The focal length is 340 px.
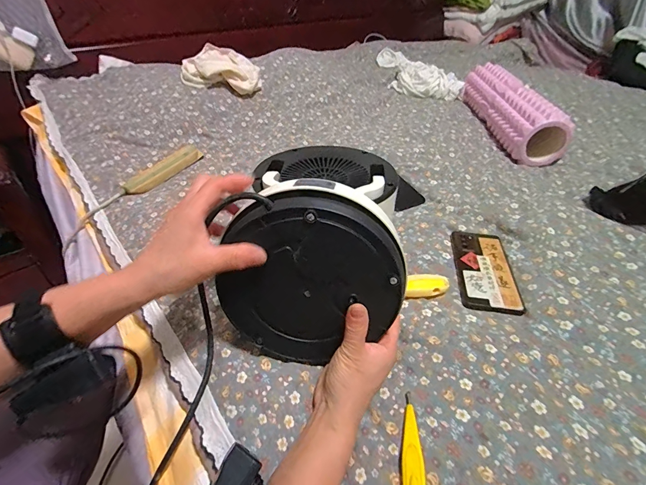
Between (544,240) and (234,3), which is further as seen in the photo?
(234,3)

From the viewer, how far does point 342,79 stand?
106.4cm

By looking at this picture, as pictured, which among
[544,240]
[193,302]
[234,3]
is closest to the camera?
[193,302]

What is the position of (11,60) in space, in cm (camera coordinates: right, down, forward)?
(-82.5, -48.2, 89.4)

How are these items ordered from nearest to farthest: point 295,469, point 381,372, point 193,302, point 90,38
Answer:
point 295,469 < point 381,372 < point 193,302 < point 90,38

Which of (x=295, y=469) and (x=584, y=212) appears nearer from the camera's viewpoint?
(x=295, y=469)

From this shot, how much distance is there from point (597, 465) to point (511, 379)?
8.7 centimetres

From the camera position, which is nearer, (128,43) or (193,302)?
(193,302)

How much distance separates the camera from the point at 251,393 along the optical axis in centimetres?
36.9

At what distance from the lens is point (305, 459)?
12.15 inches

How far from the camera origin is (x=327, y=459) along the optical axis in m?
0.308

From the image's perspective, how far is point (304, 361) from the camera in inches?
15.47

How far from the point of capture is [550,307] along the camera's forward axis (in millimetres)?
428

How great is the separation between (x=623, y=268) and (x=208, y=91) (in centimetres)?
94.3

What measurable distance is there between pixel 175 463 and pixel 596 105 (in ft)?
4.668

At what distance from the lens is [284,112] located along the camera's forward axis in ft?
3.073

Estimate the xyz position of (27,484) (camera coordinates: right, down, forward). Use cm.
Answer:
(-31.4, 25.7, 35.9)

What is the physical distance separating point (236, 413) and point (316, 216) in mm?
228

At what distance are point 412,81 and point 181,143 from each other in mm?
768

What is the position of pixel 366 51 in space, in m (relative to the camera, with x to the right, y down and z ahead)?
(0.185, -0.804, 1.423)

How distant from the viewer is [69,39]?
97.0 centimetres

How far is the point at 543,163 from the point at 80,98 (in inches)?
48.32

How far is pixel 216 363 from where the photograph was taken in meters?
0.397
